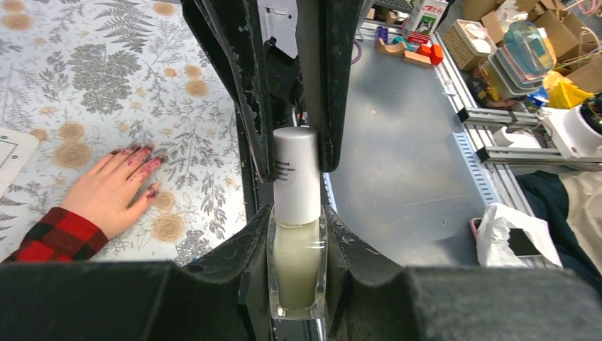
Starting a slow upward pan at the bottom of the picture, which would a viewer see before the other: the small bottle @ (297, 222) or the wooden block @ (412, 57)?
the small bottle
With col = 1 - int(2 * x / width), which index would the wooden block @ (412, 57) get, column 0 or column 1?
column 0
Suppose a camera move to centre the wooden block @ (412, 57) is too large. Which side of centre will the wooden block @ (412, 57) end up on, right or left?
left
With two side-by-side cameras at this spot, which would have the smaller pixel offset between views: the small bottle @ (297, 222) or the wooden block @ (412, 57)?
the wooden block
